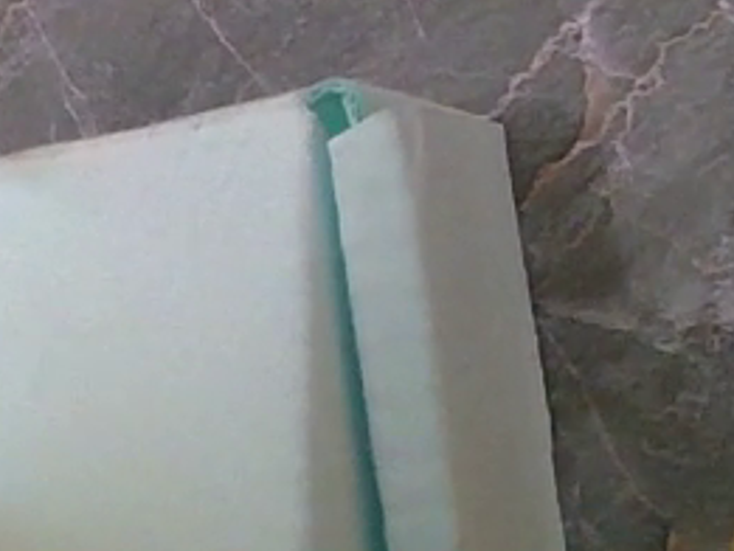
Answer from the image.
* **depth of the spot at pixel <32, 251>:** 0.098 m
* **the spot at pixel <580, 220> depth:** 0.124 m
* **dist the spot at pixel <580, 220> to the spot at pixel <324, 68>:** 0.036 m
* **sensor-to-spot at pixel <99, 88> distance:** 0.147 m
